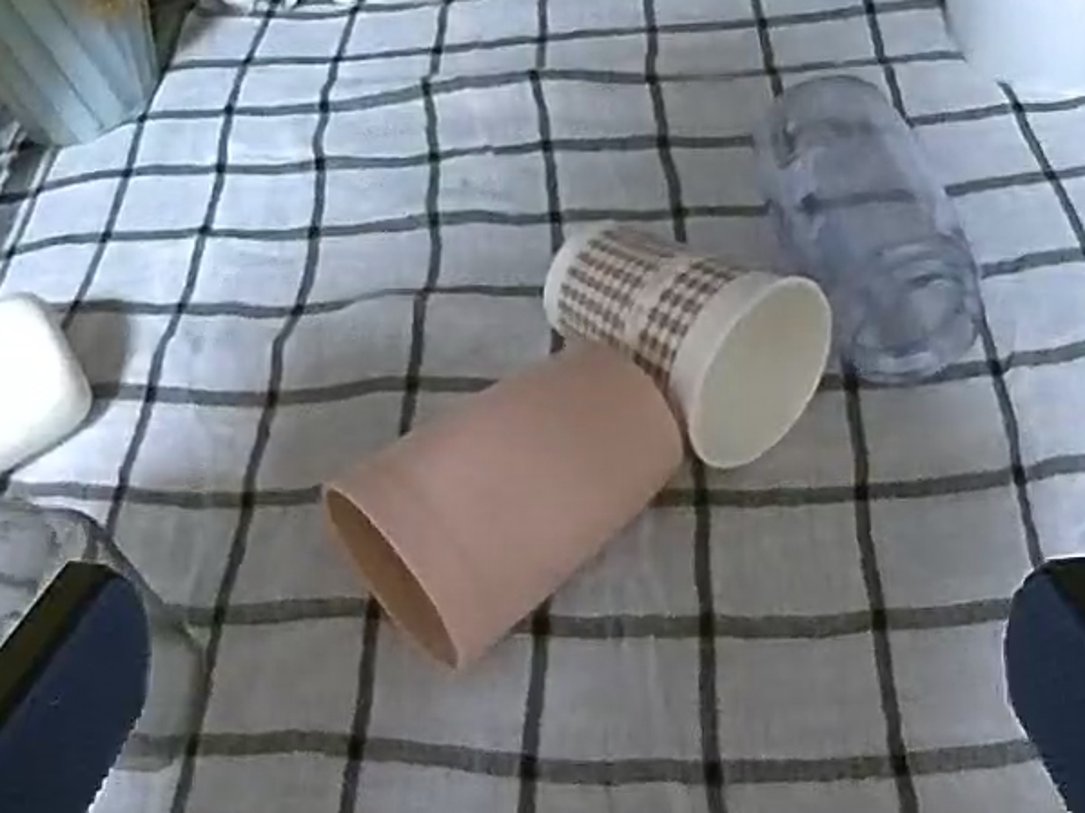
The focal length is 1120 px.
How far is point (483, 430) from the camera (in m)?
0.36
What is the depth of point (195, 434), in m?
0.45
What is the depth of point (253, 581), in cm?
39.5
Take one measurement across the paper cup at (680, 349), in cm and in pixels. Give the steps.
Real span ≈ 10.8 cm
Edge pixels: (545, 309), (816, 390)
Apparent span = sqrt((816 - 545)^2 + (390 - 309)^2) = 283 px
